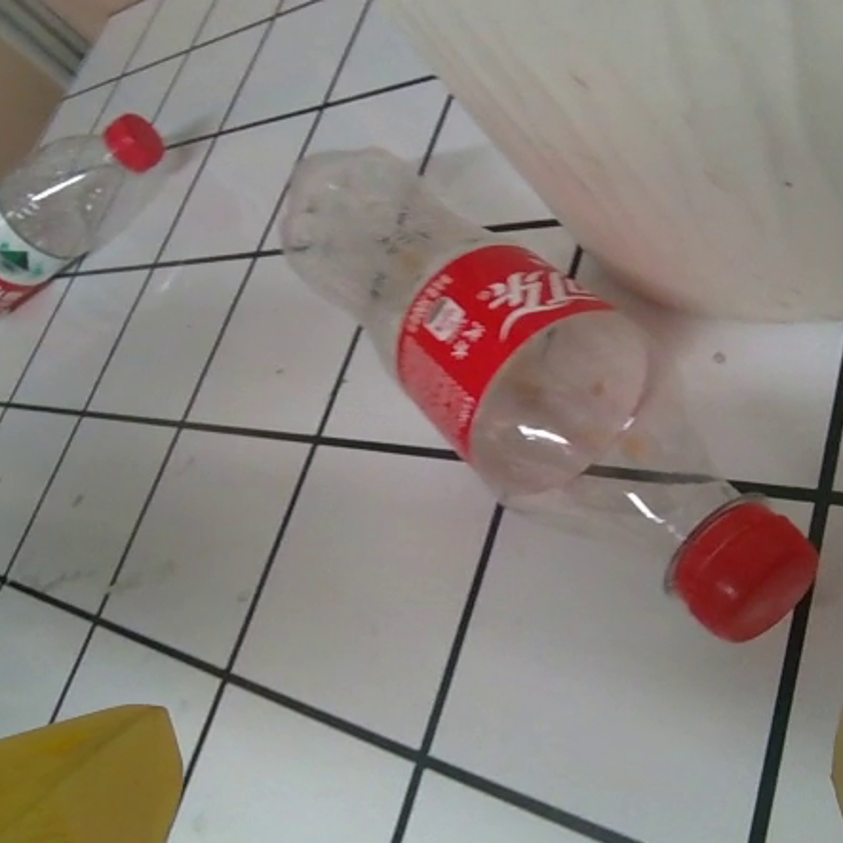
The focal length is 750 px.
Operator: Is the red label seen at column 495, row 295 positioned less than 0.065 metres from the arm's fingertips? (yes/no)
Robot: No.
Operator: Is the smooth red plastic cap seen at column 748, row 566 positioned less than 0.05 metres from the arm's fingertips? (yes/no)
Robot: No.
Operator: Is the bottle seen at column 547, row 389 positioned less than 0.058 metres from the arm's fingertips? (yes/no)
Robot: No.
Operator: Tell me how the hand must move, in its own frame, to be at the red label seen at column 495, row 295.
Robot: Left: 0.001 metres; up: 0.022 metres; forward: 0.137 metres.
